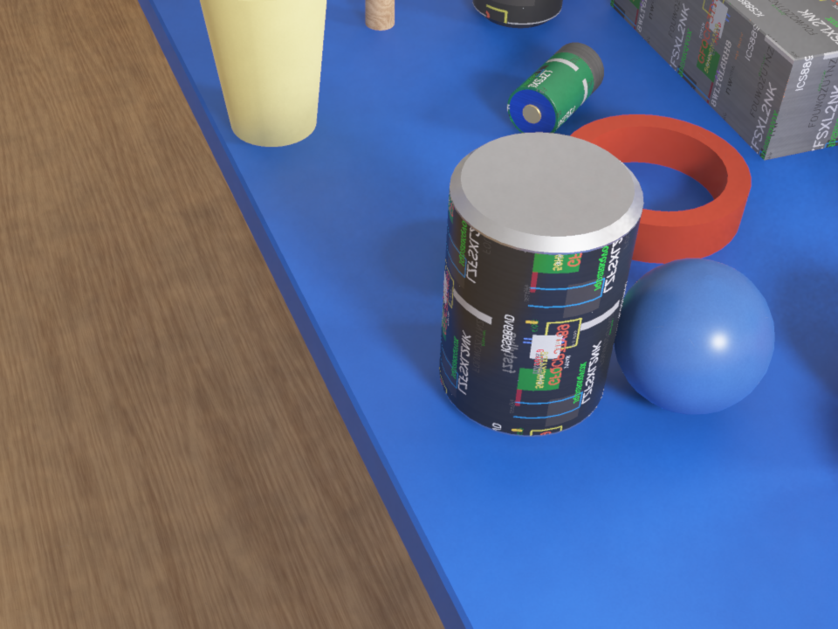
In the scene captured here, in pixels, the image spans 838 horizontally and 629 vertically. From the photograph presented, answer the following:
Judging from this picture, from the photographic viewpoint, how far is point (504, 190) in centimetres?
40.0

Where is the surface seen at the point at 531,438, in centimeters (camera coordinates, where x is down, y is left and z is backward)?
(5.3, -4.8, -45.6)

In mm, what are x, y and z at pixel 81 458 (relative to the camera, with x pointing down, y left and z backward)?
(174, 410, -1293)

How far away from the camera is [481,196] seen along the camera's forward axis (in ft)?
1.30

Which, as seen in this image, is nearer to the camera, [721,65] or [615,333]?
[615,333]

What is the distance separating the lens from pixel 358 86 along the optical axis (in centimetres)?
65.5

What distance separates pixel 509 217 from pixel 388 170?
0.22 m

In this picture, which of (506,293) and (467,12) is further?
(467,12)

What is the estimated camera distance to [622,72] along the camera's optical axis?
67.6 cm

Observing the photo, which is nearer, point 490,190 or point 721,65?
point 490,190

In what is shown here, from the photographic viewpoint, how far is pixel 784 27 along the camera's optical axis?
589 millimetres

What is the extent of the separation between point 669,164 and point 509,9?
0.564 ft

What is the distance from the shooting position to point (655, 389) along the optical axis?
43.9 centimetres

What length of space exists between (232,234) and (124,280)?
17.8 centimetres

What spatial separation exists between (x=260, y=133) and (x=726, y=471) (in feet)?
1.03

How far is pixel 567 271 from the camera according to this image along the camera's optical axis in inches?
15.25

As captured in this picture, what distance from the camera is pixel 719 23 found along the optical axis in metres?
0.62
